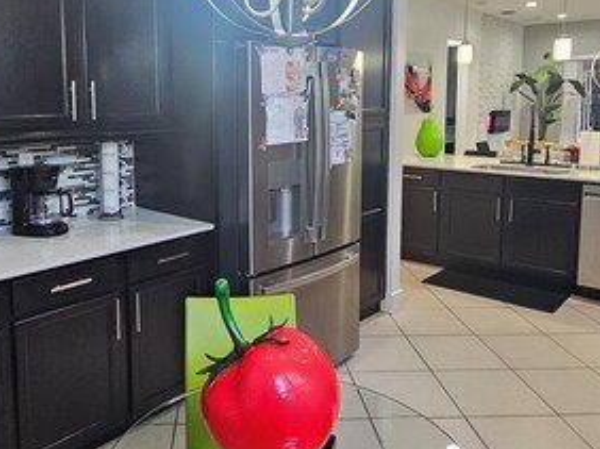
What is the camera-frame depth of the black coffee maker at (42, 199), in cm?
244.3
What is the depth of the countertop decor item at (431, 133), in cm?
480.5
